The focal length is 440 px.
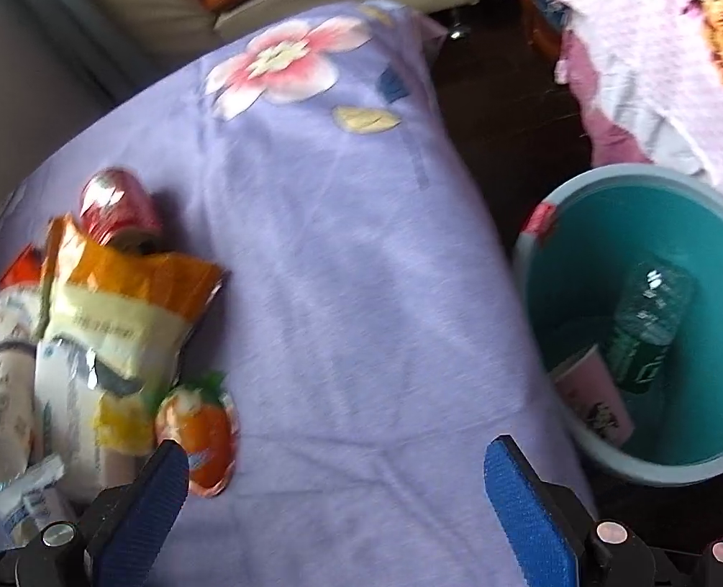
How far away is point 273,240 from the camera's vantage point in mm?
281

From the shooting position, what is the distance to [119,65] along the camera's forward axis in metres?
0.83

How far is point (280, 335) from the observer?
0.25 m

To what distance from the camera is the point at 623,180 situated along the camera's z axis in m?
0.29

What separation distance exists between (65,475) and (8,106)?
822 millimetres

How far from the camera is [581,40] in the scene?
1.602 ft

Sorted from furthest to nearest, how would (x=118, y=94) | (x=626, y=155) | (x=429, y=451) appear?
(x=118, y=94)
(x=626, y=155)
(x=429, y=451)

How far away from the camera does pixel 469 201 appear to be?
10.29 inches

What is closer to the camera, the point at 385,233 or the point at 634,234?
the point at 385,233

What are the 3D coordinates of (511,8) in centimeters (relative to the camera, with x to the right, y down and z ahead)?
(46.1, -86.9, 108.8)

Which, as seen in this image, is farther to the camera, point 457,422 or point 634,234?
point 634,234

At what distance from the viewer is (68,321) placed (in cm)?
22.0

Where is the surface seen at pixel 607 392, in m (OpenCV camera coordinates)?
(0.211, 0.080, 0.330)

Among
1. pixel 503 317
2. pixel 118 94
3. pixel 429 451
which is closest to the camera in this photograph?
pixel 429 451

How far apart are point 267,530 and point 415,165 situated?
9.12 inches

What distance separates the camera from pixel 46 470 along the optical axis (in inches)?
7.84

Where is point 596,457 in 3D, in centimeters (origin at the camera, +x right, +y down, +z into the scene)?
(13.8, 9.2, 21.7)

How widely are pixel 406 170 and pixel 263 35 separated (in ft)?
0.89

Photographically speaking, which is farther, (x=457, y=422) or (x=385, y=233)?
(x=385, y=233)

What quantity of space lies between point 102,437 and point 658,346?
431mm

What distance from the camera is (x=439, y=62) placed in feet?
3.50

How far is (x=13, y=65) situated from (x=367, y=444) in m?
1.03

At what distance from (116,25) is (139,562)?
1.08 metres
